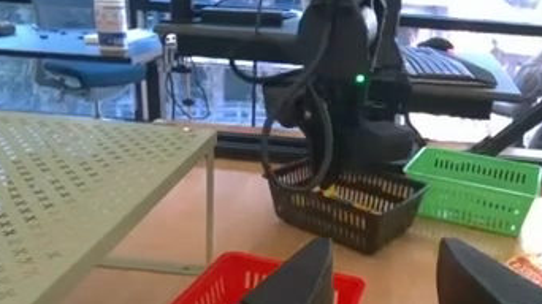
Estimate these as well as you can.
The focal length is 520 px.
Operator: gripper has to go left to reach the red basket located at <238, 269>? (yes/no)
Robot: Yes.
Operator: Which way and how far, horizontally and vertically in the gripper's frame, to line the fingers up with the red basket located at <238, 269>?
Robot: 8.6cm left; 14.9cm down.
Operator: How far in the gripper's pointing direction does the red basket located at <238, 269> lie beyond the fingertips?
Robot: 24.8cm.
